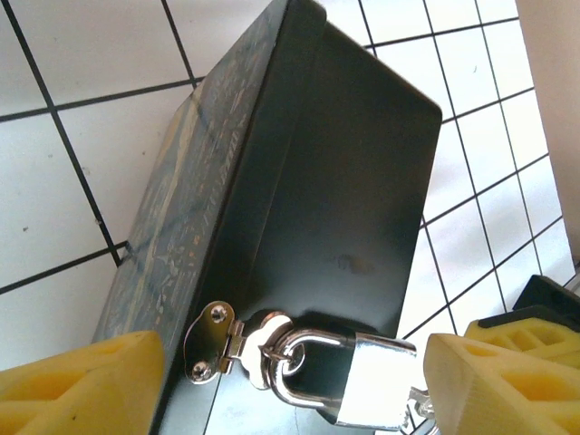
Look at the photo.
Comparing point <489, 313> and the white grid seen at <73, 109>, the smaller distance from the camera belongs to the white grid seen at <73, 109>.
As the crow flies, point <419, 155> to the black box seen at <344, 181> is 40 millimeters.
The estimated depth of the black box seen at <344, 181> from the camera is 128 millimeters.
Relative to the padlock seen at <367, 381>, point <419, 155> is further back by 30 millimeters.
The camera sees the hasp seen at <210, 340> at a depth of 102 millimeters.
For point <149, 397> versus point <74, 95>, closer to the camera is point <149, 397>.
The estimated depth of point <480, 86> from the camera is 457 millimeters.
